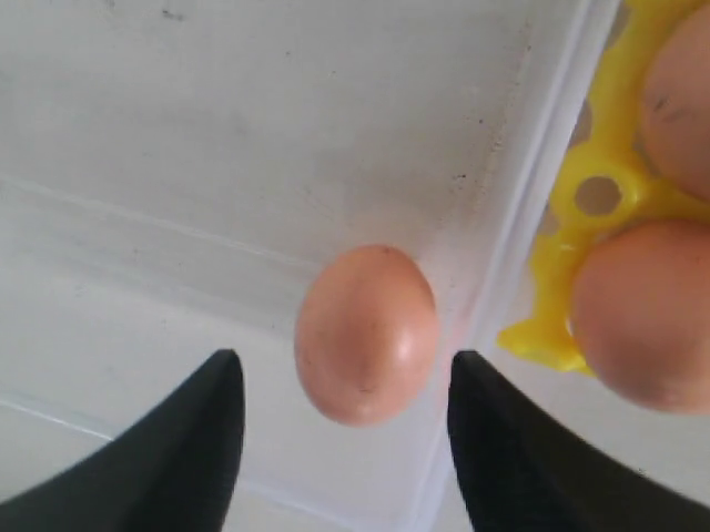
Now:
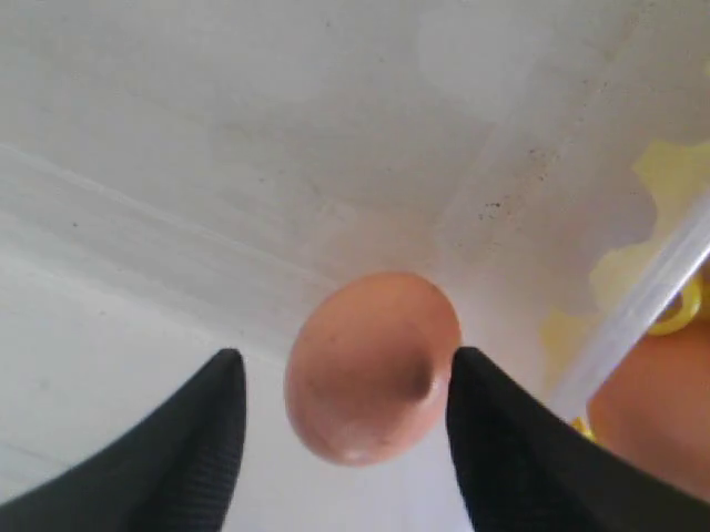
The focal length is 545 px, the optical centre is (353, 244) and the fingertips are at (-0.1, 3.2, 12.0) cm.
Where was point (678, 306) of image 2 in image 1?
[616, 196]
